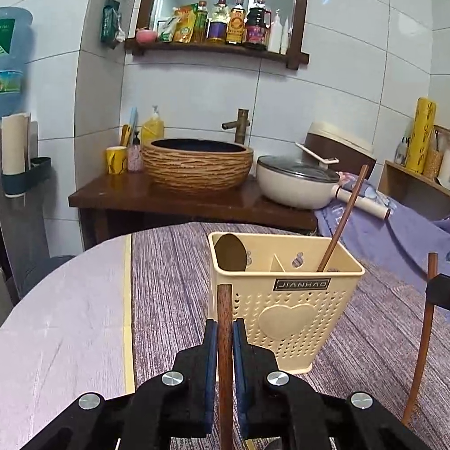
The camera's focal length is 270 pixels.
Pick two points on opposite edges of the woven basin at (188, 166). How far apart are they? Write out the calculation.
Real size ~ 34.3 cm
Edge pixels: (143, 164), (250, 168)
Apparent size = sqrt((250 - 143)**2 + (168 - 164)**2) = 107 px
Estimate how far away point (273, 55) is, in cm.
85.0
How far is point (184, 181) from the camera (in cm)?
77.8
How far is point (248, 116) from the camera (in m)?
1.048
